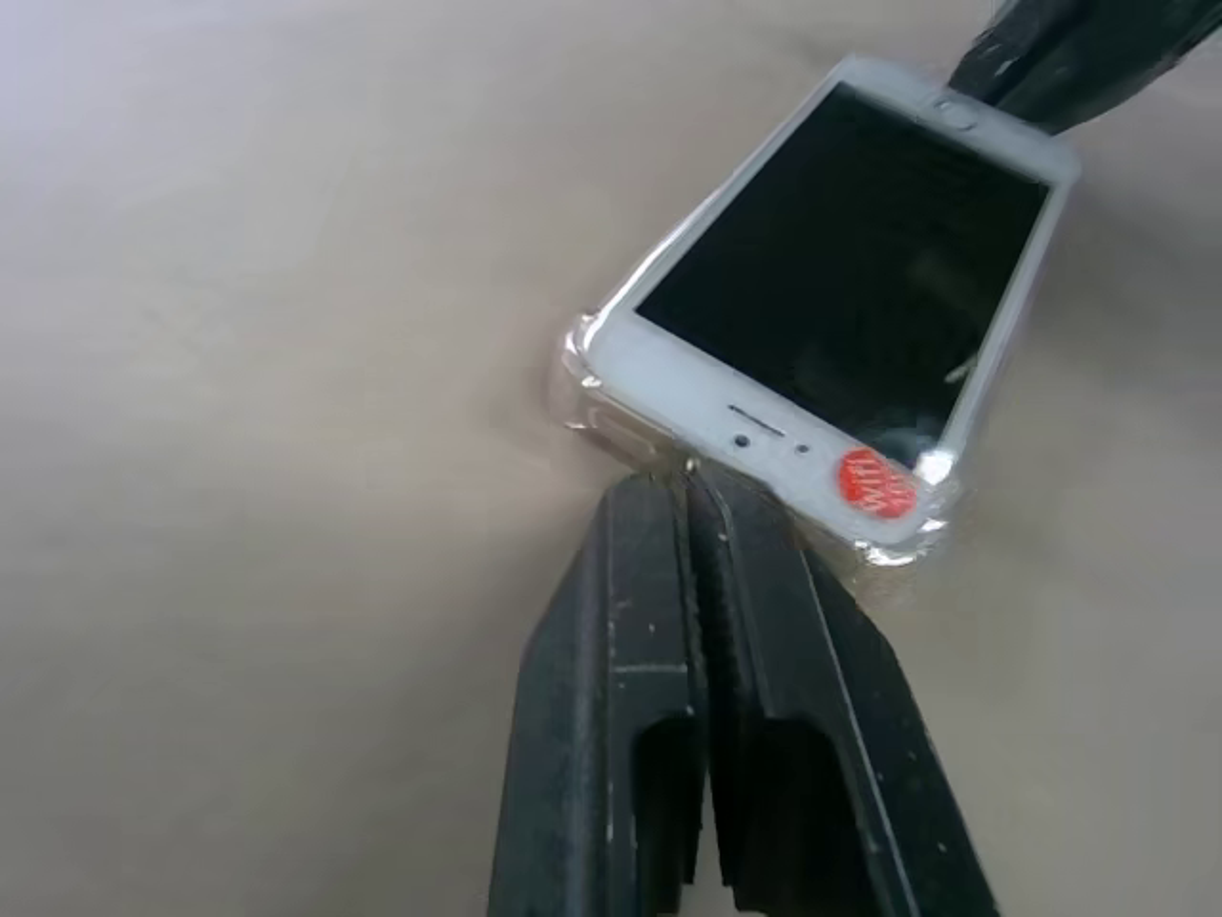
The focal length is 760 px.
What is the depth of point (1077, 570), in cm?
11.6
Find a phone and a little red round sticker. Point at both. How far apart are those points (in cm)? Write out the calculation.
Phone: at (812, 335), depth: about 12.3 cm
Little red round sticker: at (875, 488), depth: about 10.8 cm
Difference across the image: about 2.5 cm
Depth difference = 12.3 - 10.8 = 1.5 cm
Distance = sqrt(difference across the image^2 + depth difference^2) = sqrt(2.5^2 + 1.5^2) = 2.9 cm
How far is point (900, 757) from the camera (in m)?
0.06
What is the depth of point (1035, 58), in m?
0.16
